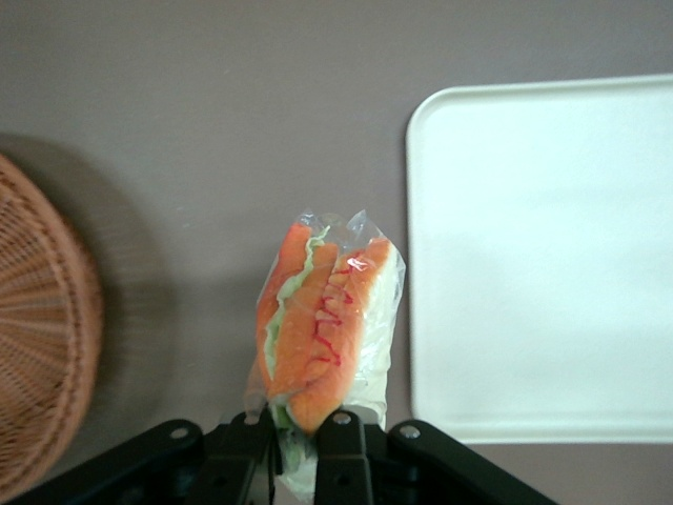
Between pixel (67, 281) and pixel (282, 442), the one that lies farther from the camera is pixel (67, 281).
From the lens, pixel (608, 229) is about 0.298 metres away.
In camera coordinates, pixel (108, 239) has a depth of 0.326 metres.
